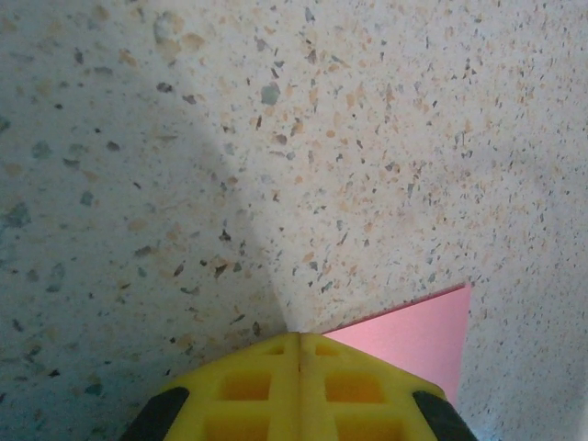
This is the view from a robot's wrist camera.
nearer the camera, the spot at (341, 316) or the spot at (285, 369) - The spot at (285, 369)
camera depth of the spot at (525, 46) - 5 in
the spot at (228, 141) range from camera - 3 in
